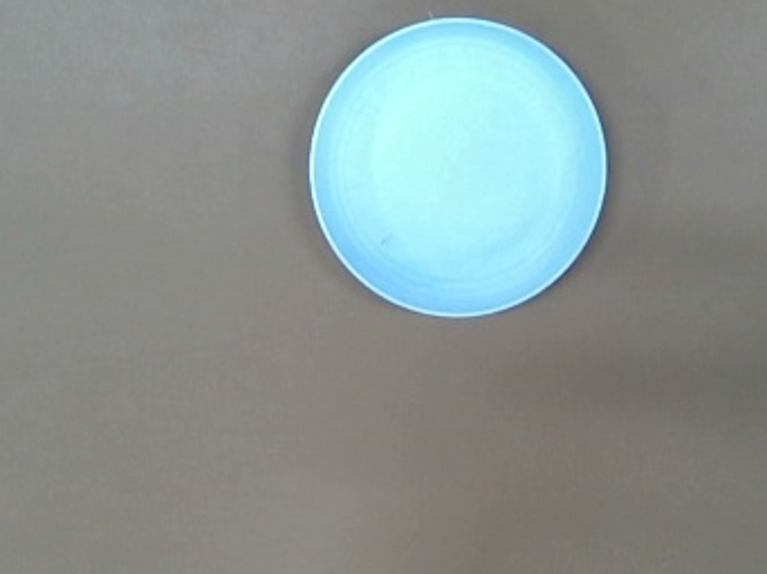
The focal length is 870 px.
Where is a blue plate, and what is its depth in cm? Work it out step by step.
Pixel: (456, 155)
Edges: (310, 167), (606, 167)
Apparent span = 606 - 310 = 296 px
True span ~ 19.9 cm
Distance from the camera = focal length * true span / apparent span = 870 * 19.9 / 296 = 58.5 cm
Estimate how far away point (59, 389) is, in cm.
64.6
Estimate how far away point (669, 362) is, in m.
0.63
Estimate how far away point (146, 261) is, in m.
0.62
